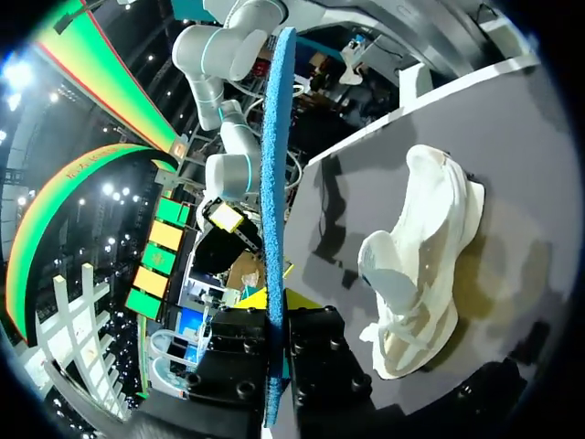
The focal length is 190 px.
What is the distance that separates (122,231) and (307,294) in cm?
742.6

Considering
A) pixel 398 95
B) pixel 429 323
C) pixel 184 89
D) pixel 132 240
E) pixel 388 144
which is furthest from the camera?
pixel 132 240

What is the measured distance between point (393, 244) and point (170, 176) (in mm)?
7808

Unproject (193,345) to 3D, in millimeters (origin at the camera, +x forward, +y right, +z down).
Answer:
(4624, -2864, 4022)

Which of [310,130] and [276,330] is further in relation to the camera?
[310,130]

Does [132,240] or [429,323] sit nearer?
[429,323]

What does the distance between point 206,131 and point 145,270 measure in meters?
6.333

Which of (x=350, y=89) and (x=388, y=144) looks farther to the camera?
(x=350, y=89)

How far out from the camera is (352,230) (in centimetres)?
44.5

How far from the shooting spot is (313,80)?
4.003 meters

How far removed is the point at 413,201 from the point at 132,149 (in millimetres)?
6141

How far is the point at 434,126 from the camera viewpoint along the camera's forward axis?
0.255 m

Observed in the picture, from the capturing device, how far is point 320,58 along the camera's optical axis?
11.222ft

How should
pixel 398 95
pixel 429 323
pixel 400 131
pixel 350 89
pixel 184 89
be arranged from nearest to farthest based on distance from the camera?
pixel 429 323 < pixel 400 131 < pixel 398 95 < pixel 350 89 < pixel 184 89

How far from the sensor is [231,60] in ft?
0.925

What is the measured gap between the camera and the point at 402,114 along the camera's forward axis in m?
0.357

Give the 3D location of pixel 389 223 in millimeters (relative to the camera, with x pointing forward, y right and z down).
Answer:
(332, 202, 12)

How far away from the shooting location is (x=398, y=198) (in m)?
0.324

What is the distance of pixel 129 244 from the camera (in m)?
5.532

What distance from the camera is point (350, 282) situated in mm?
382

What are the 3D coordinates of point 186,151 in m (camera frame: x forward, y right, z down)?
(2.034, -1.189, -0.801)

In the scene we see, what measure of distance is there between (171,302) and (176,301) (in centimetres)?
23.3

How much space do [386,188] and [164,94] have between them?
7216 millimetres
